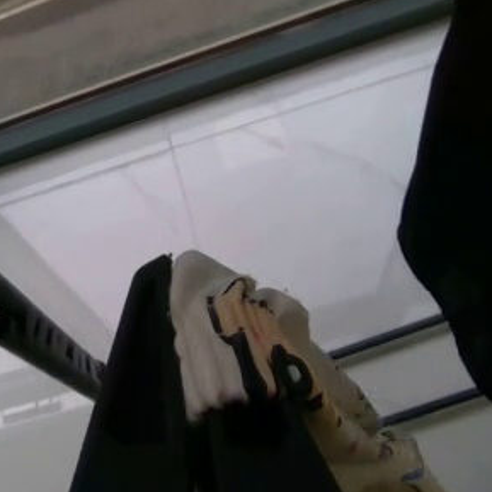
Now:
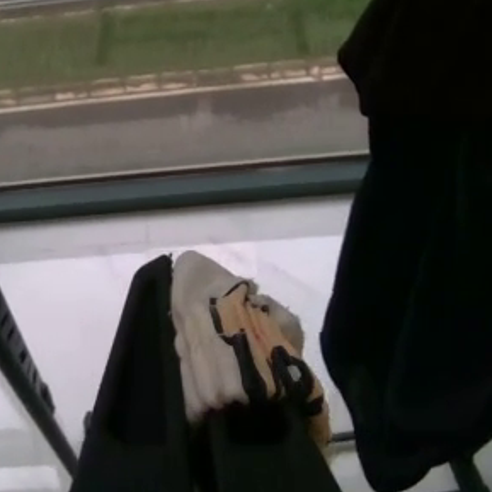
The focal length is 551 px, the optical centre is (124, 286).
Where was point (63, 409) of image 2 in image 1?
hidden
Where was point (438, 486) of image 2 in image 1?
out of view
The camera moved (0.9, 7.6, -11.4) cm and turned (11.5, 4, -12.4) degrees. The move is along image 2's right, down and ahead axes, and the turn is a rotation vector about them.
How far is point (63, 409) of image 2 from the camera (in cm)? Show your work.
Match in image 1: hidden, so can't triangulate
Estimated depth ≈ 96.4 cm
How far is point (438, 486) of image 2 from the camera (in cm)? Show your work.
Match in image 1: out of view, so can't triangulate
Estimated depth ≈ 100.9 cm
